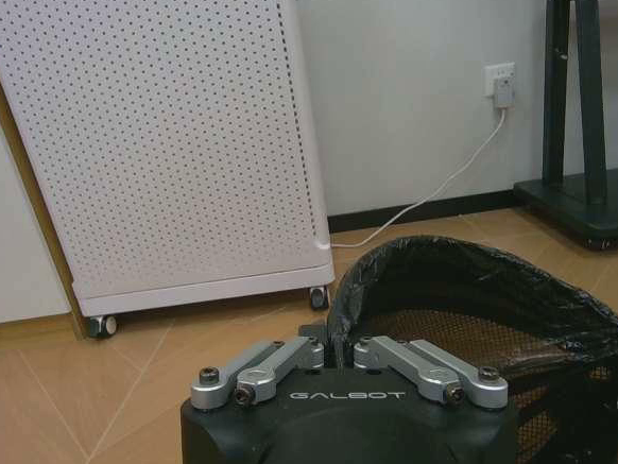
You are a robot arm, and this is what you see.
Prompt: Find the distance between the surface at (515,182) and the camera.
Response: around 51.3 inches

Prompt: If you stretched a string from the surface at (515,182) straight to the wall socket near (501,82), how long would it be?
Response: around 12.3 inches

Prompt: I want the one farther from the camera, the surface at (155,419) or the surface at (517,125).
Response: the surface at (517,125)

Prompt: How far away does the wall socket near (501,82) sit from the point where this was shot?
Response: around 46.4 inches

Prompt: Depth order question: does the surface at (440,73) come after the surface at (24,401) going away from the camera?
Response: yep

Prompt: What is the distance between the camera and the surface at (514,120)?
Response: around 49.0 inches

